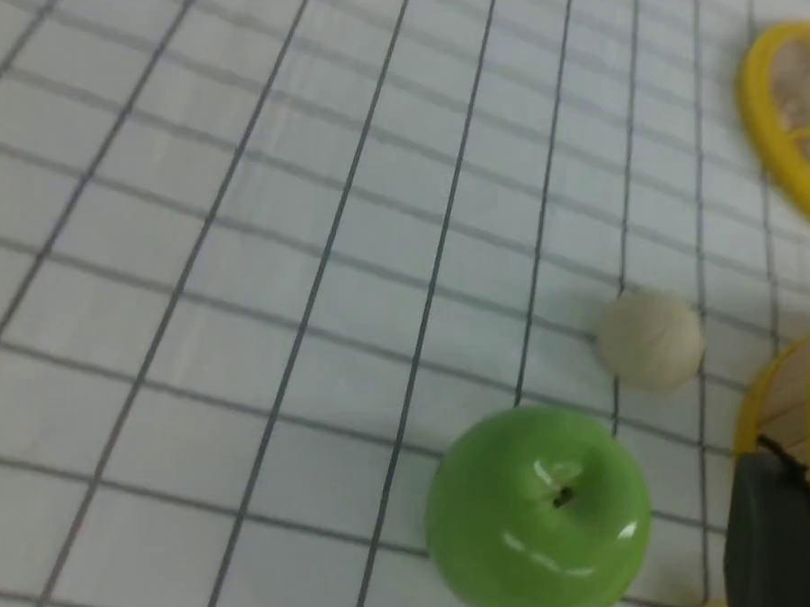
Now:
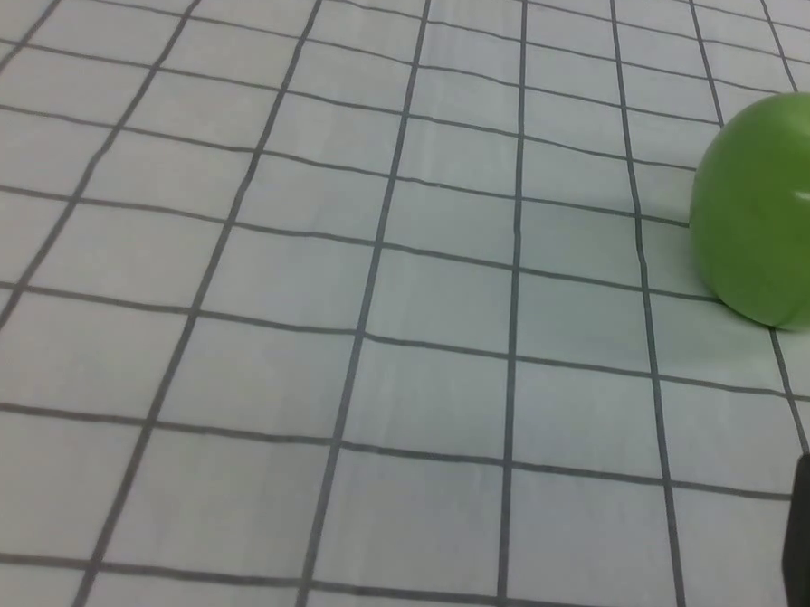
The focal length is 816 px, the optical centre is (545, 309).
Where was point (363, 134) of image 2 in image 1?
[124, 317]
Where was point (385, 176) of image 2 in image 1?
[134, 380]
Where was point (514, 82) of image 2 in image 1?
[321, 247]
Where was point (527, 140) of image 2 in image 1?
[309, 334]
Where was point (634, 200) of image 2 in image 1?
[401, 423]
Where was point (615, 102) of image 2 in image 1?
[426, 283]
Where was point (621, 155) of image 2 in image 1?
[410, 357]
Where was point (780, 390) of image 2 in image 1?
out of view
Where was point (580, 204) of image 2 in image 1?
[341, 427]
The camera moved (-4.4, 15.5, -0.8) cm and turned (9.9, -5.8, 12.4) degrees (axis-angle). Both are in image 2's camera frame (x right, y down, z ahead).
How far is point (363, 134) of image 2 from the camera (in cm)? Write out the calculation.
Match in image 1: (124, 317)
Lens distortion: small
Corrected for the turn = (124, 317) rotated by (-9.9, 5.8, -12.4) degrees = (240, 536)
Disparity in y = 536 - 134 = 402 px
Pixels from centre = 536 - 309 = 227 px
Depth = (focal length × move down - pixels from centre × move ahead) / disparity = (816 × 15.5 - 227 × (-0.8)) / 402 = (12648 - (-181.6)) / 402 = 12829.6 / 402 = 31.9 cm
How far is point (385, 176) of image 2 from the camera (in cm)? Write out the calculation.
Match in image 1: (134, 380)
Lens distortion: small
Corrected for the turn = (134, 380) rotated by (-9.9, 5.8, -12.4) degrees = (258, 597)
Disparity in y = 597 - 176 = 421 px
Pixels from centre = 597 - 309 = 288 px
Depth = (focal length × move down - pixels from centre × move ahead) / disparity = (816 × 15.5 - 288 × (-0.8)) / 421 = (12648 - (-230.4)) / 421 = 12878.4 / 421 = 30.6 cm
